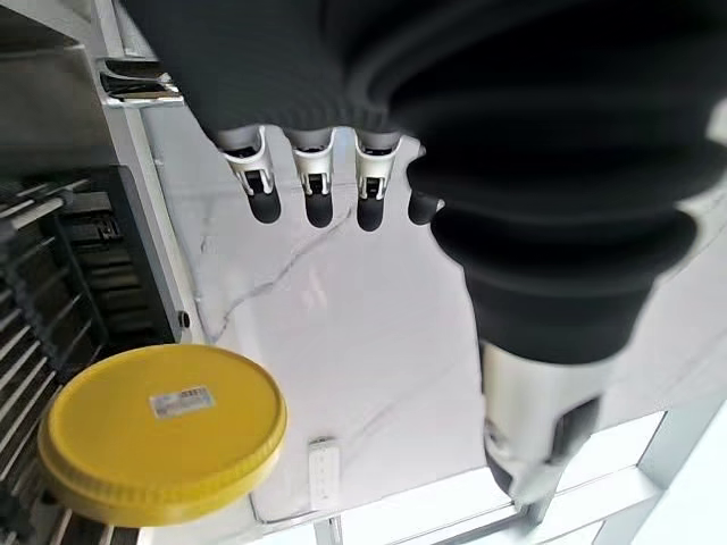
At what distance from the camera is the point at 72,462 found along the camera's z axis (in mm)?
222

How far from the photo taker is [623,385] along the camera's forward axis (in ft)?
3.316

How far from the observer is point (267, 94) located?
74 millimetres

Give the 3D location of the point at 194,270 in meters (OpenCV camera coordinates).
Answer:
(-0.279, -0.034, 0.571)

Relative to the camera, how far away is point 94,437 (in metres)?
0.242

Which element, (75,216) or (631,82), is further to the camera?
(75,216)

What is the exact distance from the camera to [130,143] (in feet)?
1.314

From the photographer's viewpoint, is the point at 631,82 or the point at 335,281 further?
the point at 335,281

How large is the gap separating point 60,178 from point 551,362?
428mm

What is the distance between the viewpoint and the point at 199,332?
2.051 feet

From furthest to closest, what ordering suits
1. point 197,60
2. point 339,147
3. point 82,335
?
point 339,147 > point 82,335 > point 197,60

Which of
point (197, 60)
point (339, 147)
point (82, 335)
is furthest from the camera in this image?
point (339, 147)

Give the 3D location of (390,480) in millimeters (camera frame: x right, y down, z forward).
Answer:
(55, 520, 984)

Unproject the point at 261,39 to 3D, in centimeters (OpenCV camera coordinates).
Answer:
(-1.8, -4.3, 6.1)

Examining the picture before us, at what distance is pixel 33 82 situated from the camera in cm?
30.0

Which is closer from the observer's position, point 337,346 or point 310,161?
point 310,161

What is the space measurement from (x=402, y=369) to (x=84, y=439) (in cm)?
61.9

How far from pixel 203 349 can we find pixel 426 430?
72.4cm

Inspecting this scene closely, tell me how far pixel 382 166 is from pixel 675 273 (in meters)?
0.957

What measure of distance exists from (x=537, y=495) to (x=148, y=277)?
1.388 ft

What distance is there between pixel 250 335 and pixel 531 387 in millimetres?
634

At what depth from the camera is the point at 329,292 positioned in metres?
0.654

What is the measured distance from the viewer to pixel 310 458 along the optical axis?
0.854 m
